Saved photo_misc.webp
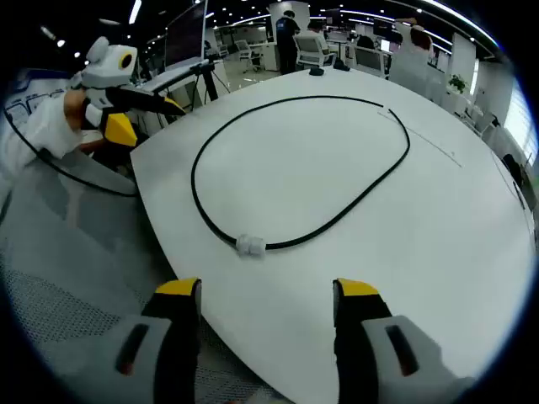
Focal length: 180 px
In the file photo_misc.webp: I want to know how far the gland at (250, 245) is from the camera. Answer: 19.7 cm.
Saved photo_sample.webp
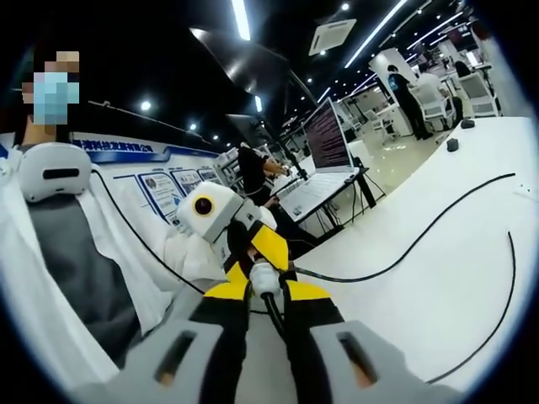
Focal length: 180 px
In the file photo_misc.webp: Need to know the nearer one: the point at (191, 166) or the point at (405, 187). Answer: The point at (405, 187).
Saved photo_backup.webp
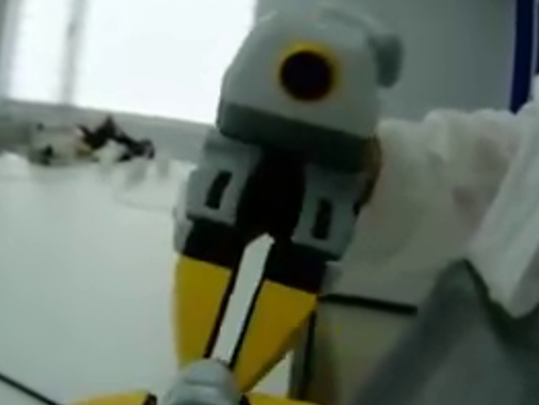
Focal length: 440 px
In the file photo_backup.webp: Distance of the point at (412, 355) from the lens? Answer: 28.8 cm.
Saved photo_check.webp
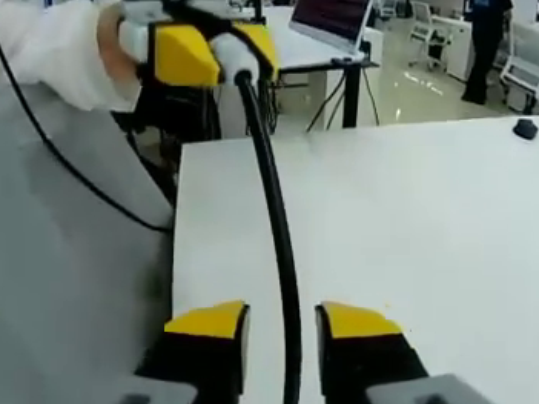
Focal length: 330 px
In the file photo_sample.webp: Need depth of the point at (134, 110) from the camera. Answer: 206.2 cm.
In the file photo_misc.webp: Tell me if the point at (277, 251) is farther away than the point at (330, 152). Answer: No.
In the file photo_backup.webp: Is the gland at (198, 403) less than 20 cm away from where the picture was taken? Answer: Yes.
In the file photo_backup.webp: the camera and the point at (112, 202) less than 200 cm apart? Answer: Yes.
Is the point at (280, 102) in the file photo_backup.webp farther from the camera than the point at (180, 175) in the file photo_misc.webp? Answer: No.
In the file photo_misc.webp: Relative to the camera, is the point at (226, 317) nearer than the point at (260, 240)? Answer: Yes.
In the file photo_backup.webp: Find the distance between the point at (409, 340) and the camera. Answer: 29.7 cm.
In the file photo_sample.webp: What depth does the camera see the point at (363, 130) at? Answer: 487.0 cm.
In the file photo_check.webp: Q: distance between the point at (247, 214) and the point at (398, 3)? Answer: 604.8 cm.
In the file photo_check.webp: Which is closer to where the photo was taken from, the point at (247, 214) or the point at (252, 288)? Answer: The point at (252, 288).
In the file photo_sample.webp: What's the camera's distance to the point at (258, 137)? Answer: 153.0 cm.
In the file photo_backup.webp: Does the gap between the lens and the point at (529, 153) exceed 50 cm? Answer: No.
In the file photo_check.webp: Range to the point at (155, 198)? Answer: 40.2 cm.
